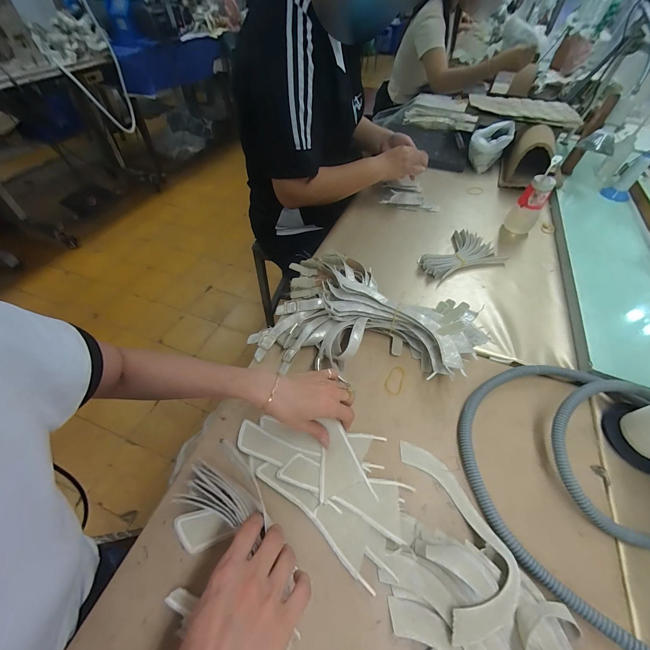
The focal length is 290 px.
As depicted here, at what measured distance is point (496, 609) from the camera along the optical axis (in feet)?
0.937

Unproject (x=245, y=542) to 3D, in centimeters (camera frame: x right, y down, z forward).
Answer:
(-7.0, 19.0, 25.4)

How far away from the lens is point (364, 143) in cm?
85.1

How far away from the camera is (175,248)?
1.683m

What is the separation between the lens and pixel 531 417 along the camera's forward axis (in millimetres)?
439

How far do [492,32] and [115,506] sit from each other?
3.028 metres

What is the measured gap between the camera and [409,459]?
399mm

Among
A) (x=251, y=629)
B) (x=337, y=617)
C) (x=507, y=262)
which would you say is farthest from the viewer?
(x=507, y=262)

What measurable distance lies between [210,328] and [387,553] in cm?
123.6

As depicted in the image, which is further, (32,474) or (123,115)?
(123,115)

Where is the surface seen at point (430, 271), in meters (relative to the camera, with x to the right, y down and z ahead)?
(0.222, -0.112, 0.614)

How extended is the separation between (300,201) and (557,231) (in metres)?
0.630

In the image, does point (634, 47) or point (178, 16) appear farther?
point (178, 16)

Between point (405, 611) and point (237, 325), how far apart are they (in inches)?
47.66

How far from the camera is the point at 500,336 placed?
1.733 feet

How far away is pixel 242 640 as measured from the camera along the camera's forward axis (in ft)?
0.672

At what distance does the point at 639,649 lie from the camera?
0.269 metres

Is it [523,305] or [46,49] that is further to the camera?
[46,49]

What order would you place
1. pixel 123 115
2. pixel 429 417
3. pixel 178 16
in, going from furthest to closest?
pixel 123 115, pixel 178 16, pixel 429 417

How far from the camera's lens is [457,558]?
30.4cm

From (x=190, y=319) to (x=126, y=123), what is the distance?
1.756m

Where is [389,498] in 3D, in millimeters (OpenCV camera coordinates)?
(80, 216, 363)

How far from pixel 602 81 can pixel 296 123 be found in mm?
987
